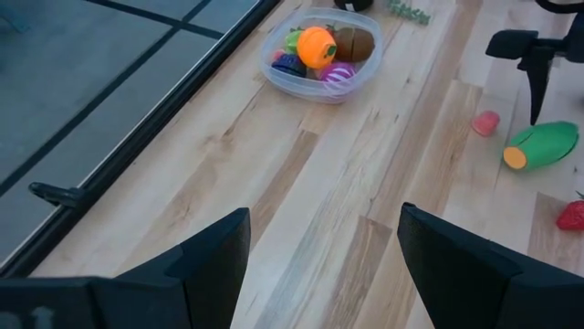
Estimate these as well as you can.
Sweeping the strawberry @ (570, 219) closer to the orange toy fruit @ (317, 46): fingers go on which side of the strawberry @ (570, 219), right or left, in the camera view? right
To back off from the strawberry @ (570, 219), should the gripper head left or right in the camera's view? left
